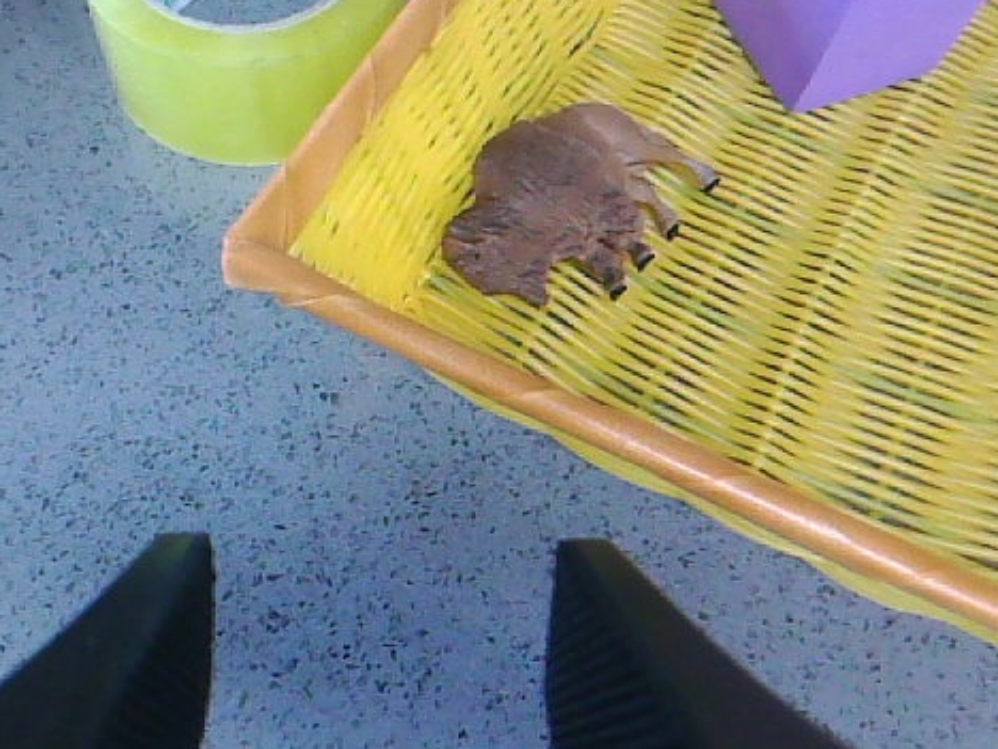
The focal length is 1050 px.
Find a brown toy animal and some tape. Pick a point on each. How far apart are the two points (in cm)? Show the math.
Brown toy animal: pixel (564, 182), depth ~ 31.2 cm
Tape: pixel (227, 92), depth ~ 33.7 cm
Offset across the image ~ 10.9 cm
Depth offset = 33.7 - 31.2 = 2.5 cm
Distance = sqrt(offset across the image**2 + depth offset**2) = sqrt(10.9**2 + 2.5**2) = 11.2 cm
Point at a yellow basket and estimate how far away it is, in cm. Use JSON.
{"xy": [819, 370], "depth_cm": 31.4}
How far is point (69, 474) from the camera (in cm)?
30.4
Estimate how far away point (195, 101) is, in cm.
34.3
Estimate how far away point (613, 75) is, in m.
0.374
